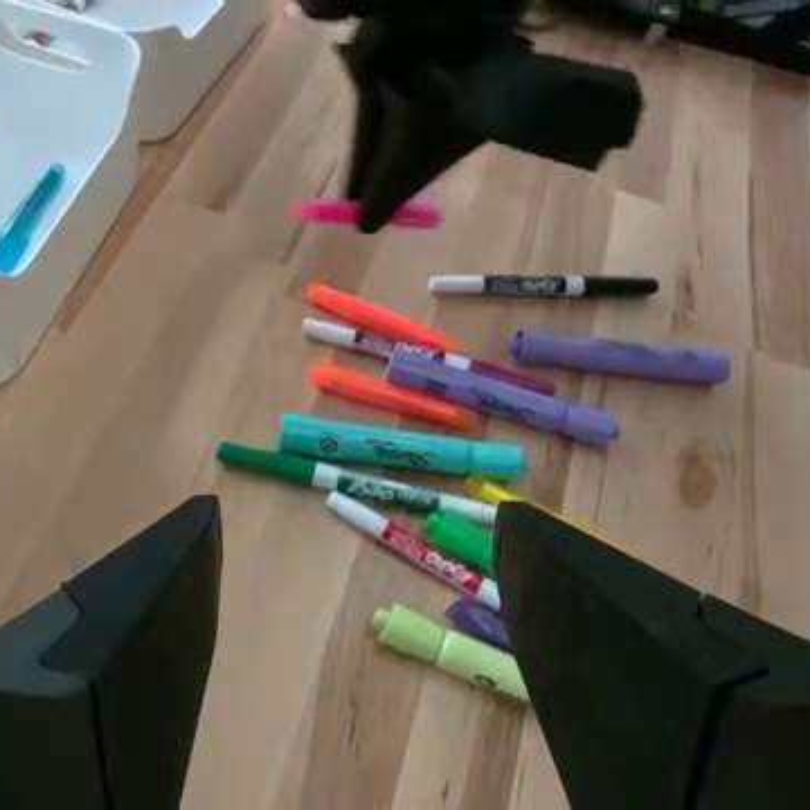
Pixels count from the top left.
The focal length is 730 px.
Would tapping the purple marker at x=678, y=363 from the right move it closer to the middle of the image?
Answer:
yes
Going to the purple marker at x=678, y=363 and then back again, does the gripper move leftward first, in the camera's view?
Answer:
no
